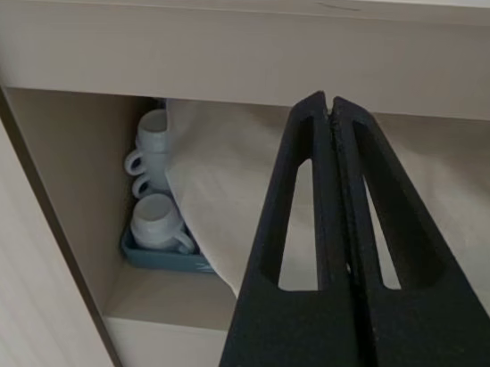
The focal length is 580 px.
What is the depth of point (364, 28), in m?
0.412
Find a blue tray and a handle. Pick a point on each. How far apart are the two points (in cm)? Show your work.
Blue tray: pixel (157, 260), depth ≈ 80.7 cm
Handle: pixel (133, 162), depth ≈ 80.5 cm
Gap in the image plane ≈ 14.1 cm
Depth gap = 80.7 - 80.5 = 0.2 cm
Distance = √(gap in the image plane² + depth gap²) = √(14.1² + 0.2²) = 14.1 cm
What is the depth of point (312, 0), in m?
0.403
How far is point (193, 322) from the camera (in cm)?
75.8
